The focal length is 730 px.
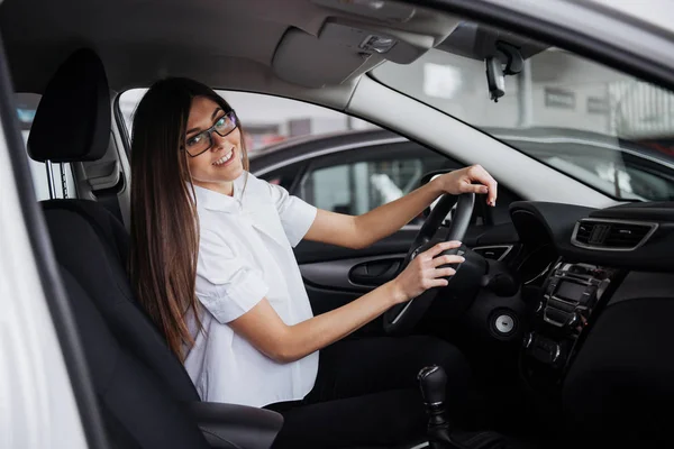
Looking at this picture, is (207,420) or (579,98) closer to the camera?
(207,420)

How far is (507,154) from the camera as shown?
89.4 inches

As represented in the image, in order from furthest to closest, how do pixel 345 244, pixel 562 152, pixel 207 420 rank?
pixel 562 152
pixel 345 244
pixel 207 420

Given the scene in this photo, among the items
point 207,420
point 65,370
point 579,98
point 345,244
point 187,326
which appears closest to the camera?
point 65,370

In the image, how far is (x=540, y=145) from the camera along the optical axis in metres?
3.06

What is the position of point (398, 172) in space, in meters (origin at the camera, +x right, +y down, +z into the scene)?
(0.43, -0.37, 5.18)

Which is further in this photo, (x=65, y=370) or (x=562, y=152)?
(x=562, y=152)

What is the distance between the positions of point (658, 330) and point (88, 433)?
1.11 meters

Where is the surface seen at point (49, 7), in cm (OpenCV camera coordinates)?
(-65, -49, 165)

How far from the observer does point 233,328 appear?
5.19 ft

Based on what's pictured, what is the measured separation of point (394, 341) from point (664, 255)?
31.8 inches

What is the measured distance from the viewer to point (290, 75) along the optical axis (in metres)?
2.18

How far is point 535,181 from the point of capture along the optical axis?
2.24m

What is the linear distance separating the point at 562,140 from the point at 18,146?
3.01 meters

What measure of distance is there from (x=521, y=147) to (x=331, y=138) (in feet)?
5.85

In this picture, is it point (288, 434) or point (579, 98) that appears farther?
point (579, 98)

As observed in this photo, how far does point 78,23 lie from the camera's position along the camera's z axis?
1.75 metres

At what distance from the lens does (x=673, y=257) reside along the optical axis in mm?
1432

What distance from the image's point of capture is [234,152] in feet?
5.56

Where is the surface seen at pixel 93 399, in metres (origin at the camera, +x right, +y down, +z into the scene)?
(-0.29, 0.21, 0.86)

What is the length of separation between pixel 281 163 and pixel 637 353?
8.87 ft

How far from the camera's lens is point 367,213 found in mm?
2105

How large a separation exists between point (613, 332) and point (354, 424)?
1.99 feet
